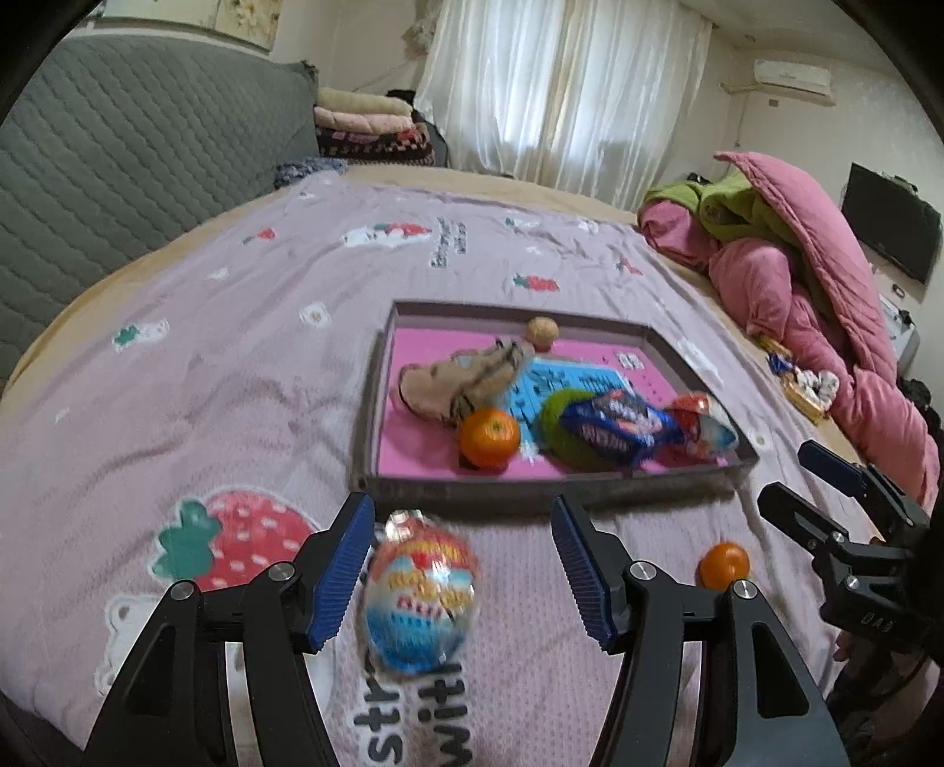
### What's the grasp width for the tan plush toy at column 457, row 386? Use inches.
1.5 in

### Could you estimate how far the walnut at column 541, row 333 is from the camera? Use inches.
13.9 in

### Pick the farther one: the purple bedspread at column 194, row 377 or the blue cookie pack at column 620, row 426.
the purple bedspread

